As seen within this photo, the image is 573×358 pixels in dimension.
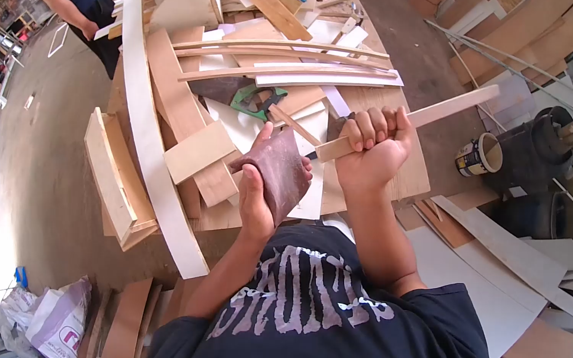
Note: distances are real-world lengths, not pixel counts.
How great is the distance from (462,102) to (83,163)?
85.16 inches

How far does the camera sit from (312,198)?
27.40 inches

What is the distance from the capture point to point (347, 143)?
0.294m

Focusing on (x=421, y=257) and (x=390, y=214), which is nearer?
(x=390, y=214)

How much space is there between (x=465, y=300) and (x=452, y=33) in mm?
2685

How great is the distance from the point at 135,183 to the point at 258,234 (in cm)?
59.5

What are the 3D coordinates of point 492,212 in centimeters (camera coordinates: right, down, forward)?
(162.2, 29.2, 129.0)

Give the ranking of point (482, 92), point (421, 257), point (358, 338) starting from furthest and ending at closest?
point (421, 257), point (482, 92), point (358, 338)

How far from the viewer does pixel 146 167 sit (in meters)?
0.625

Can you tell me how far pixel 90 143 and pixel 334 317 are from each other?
0.917 m

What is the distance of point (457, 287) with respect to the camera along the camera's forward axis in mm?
268

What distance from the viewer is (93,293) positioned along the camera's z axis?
3.604 ft

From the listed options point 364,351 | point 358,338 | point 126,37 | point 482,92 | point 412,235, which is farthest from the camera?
point 412,235

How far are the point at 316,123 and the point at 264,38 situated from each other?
34.8cm

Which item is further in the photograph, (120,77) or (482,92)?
(120,77)

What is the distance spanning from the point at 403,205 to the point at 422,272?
0.749 meters

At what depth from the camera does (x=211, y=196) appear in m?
0.622

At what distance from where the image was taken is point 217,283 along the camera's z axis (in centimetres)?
35.4

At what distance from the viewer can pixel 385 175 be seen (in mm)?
270

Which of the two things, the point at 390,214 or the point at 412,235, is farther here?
the point at 412,235

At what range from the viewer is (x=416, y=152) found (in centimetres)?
78.8

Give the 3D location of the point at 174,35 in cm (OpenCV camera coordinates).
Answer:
(-42.3, -53.5, 68.8)

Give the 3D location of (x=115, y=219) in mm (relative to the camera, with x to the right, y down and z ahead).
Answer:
(-544, 138, 596)
